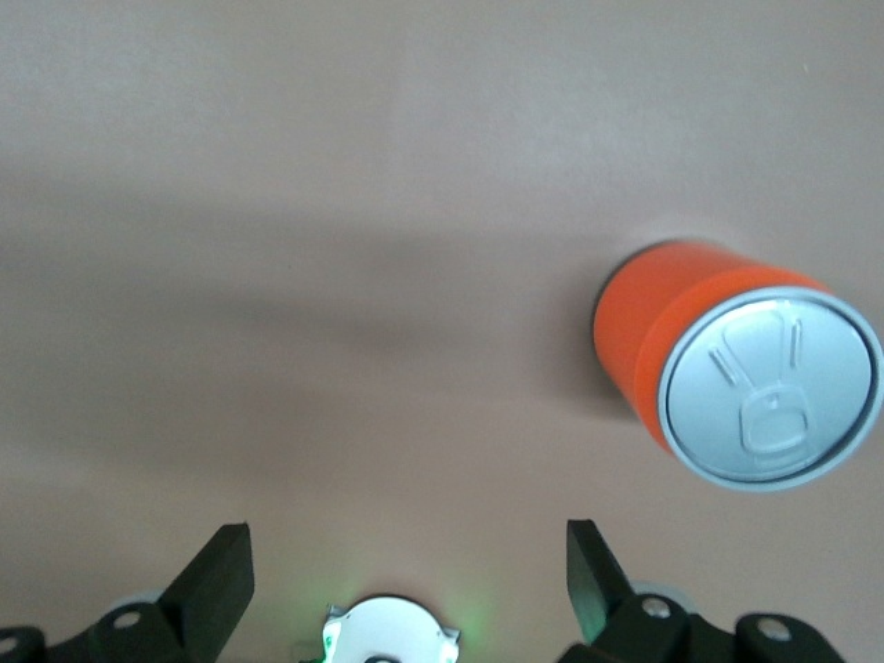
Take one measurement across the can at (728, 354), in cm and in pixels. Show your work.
Physical size ≈ 25.2 cm
Opposite edges: (618, 269), (853, 451)
Size in pixels = √((853 - 618)² + (451 - 269)²) = 297 px
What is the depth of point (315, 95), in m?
0.553
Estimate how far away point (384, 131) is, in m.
0.558
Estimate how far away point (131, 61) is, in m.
0.558
